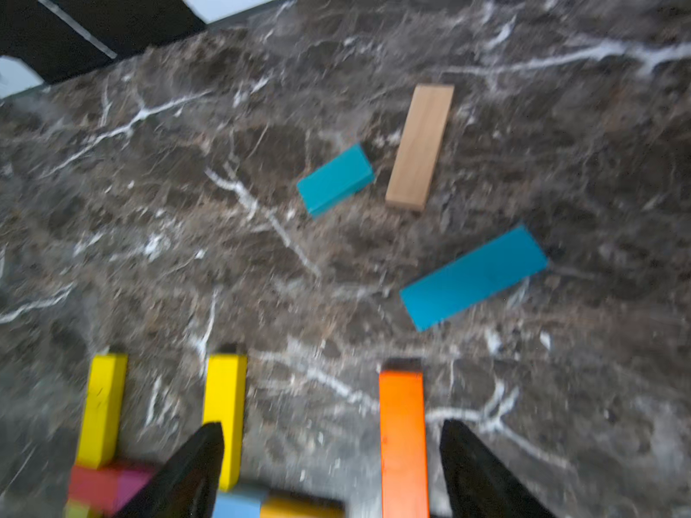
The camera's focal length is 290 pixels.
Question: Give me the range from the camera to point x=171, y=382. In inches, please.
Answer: 10.2 in

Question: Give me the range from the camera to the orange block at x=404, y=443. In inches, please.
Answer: 7.5 in

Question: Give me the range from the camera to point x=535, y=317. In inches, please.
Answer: 7.9 in

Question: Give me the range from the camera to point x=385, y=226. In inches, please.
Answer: 9.3 in

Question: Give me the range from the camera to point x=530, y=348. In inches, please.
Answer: 7.8 in

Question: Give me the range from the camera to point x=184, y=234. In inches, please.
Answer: 11.3 in

